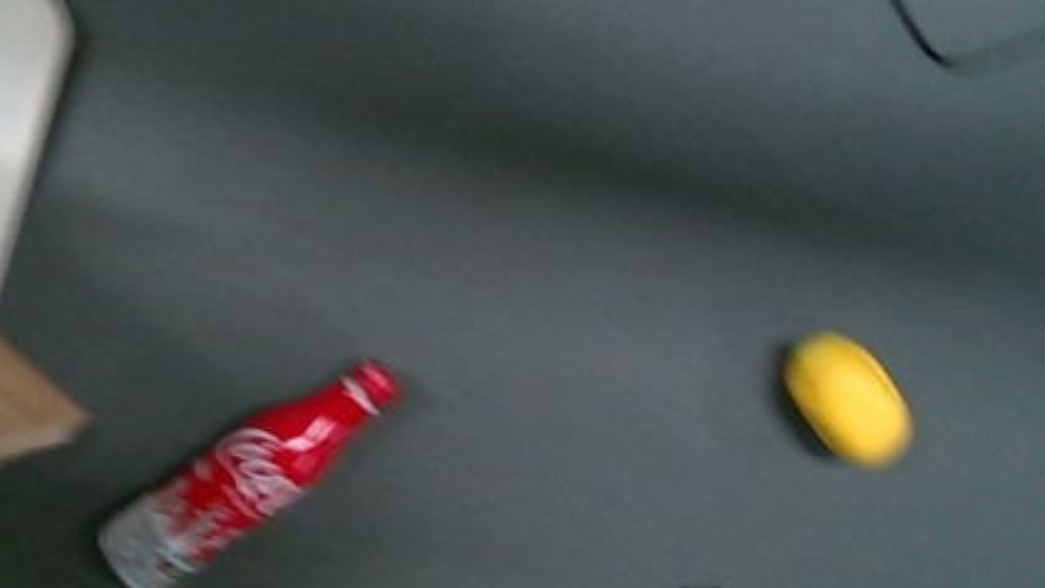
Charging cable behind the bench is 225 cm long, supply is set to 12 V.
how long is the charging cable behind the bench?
225 cm
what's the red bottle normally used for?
Holding a soft drink
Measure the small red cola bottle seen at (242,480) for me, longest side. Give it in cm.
19.3
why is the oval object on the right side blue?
It isn't blue, the oval object on the right is yellow.
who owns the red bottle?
Can't tell who owns it from the photo.
